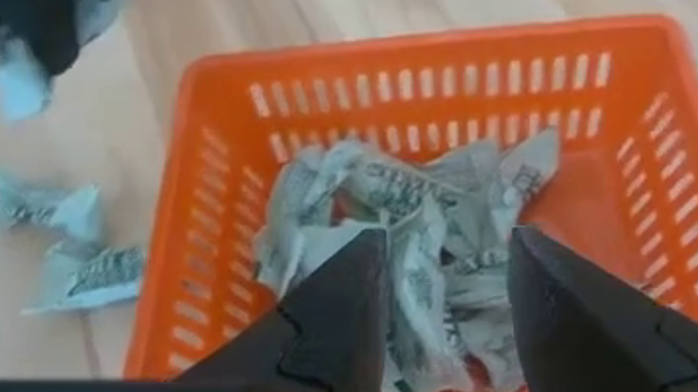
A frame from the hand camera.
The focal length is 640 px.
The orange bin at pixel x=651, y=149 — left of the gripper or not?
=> No.
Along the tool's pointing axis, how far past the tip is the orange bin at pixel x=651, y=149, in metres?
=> 0.089
